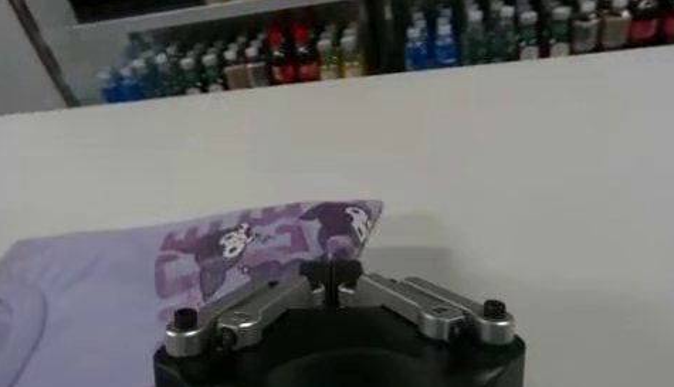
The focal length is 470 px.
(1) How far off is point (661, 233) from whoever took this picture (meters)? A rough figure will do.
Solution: 0.27 meters.
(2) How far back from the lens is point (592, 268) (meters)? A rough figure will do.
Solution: It's about 0.26 meters away.
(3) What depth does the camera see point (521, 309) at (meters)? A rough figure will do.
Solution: Approximately 0.25 meters.
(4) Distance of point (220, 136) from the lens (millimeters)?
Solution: It's 506 millimeters away.
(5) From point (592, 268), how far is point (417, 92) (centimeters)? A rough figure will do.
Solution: approx 27 centimeters
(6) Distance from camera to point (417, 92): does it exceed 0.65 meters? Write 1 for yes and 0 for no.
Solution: 0
